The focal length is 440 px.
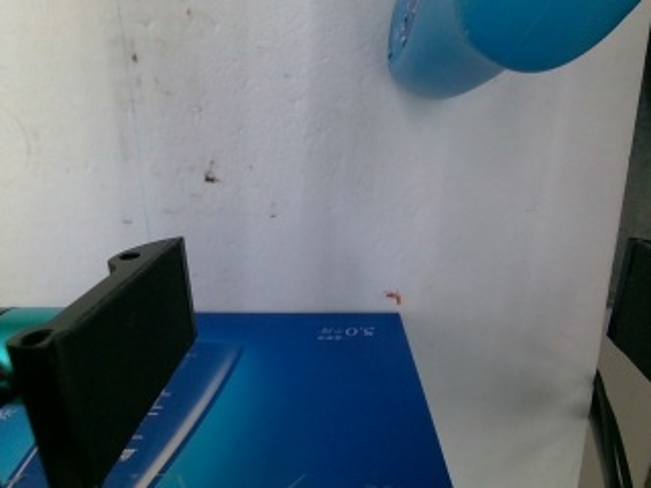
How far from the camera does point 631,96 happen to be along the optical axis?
24.8 cm

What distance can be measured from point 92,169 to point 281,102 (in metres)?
0.117

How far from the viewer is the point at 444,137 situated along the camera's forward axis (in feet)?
0.843

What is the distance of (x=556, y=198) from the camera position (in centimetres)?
26.4

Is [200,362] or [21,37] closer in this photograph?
[200,362]

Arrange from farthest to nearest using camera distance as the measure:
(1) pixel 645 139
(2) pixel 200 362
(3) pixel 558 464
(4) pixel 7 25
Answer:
1. (1) pixel 645 139
2. (3) pixel 558 464
3. (4) pixel 7 25
4. (2) pixel 200 362

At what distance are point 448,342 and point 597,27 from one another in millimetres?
223

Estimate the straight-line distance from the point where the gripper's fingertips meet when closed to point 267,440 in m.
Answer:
0.097

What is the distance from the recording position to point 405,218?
0.885 feet

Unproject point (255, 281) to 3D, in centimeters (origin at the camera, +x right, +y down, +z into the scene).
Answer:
(-4.3, 2.4, 28.2)

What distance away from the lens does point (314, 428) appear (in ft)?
0.576

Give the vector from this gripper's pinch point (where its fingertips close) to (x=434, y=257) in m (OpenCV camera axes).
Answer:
(0.050, 0.001, 0.163)

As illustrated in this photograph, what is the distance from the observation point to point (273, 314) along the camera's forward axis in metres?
0.282

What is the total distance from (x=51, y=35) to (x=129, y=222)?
4.23 inches

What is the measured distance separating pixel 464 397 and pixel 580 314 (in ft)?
0.319

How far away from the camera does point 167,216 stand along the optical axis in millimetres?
274

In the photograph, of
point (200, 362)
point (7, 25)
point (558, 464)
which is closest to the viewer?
point (200, 362)

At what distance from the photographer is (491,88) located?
24.9 cm

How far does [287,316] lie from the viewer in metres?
0.279

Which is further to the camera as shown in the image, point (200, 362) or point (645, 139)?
point (645, 139)

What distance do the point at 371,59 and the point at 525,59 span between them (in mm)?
150

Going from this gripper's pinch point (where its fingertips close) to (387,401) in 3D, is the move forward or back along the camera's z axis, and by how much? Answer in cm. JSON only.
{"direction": "forward", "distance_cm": 8.0}

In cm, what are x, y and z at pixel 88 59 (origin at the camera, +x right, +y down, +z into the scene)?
(-13.0, -10.1, 25.3)

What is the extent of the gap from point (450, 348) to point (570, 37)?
224mm

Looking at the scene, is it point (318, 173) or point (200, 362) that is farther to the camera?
point (318, 173)

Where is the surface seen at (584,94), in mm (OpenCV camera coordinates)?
(154, -89, 248)

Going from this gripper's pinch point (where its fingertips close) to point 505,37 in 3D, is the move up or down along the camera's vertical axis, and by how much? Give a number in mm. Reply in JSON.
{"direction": "up", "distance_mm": 60}
